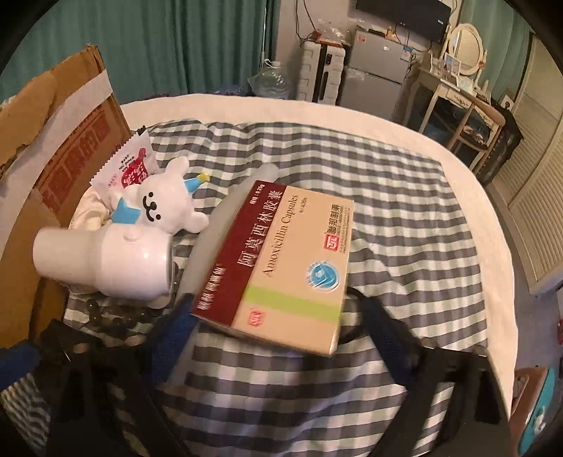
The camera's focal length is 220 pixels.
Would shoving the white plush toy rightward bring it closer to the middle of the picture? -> yes
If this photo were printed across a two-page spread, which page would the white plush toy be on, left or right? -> left
